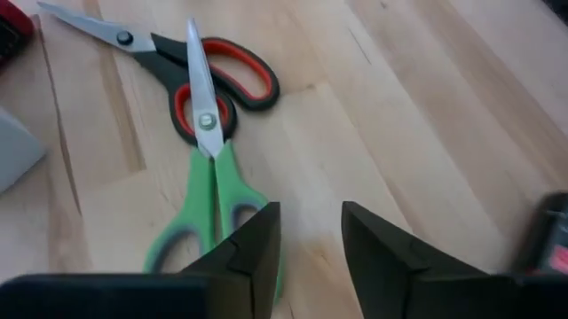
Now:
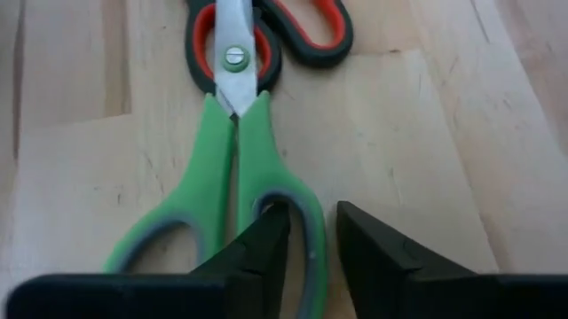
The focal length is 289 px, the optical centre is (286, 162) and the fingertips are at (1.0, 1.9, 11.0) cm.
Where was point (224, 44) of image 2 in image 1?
[199, 113]
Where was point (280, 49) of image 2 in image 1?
[233, 103]
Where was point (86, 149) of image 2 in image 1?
[124, 197]
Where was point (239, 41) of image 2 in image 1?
[208, 109]
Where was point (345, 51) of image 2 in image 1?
[276, 95]
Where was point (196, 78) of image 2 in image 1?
[183, 136]
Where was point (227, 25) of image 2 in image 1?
[199, 100]
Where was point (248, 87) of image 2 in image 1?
[217, 138]
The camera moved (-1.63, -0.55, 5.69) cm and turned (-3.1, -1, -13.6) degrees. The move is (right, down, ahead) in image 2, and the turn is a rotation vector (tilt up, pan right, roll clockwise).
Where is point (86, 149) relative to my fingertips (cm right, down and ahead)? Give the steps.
Same point in image 1: (124, 197)
Lens distortion: small
Without the rotation = (124, 197) rotated by (3.1, 1, 13.6) degrees = (129, 143)
Parallax in x = 129 - 86 = 43 px
Pixels from centre = 129 - 286 = -157 px
Depth = (focal length · move right - pixels from centre · move ahead) / parallax = (289 · (-1.63) - (-157) · 5.69) / 43 = (-471.07 - (-893.33)) / 43 = 422.26 / 43 = 9.8 cm
Right of the camera = (x - centre x) · depth / focal length = (86 - 286) · 9.8 / 289 = -6.8 cm
Down from the camera = (y - centre y) · depth / focal length = (149 - 162) · 9.8 / 289 = -0.4 cm
Offset = (right, down, depth) - fingertips = (-6.8, -0.4, 9.8) - (1.0, 1.9, 11.0) = (-7.8, -2.3, -1.2) cm
Would the fingertips close on that exact spot? no
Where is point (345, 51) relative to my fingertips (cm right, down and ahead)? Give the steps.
Same point in image 1: (276, 95)
Lens distortion: small
Without the rotation = (276, 95) rotated by (3.1, 1, 13.6) degrees = (299, 79)
Parallax in x = 299 - 345 = -46 px
Pixels from centre = 299 - 286 = 13 px
Depth = (focal length · move right - pixels from centre · move ahead) / parallax = (289 · (-1.63) - 13 · 5.69) / (-46) = (-471.07 - 73.97) / (-46) = -545.04 / (-46) = 11.8 cm
Right of the camera = (x - centre x) · depth / focal length = (345 - 286) · 11.8 / 289 = 2.4 cm
Down from the camera = (y - centre y) · depth / focal length = (51 - 162) · 11.8 / 289 = -4.5 cm
Offset = (right, down, depth) - fingertips = (2.4, -4.5, 11.8) - (1.0, 1.9, 11.0) = (1.4, -6.4, 0.8) cm
Would the fingertips close on that exact spot? no
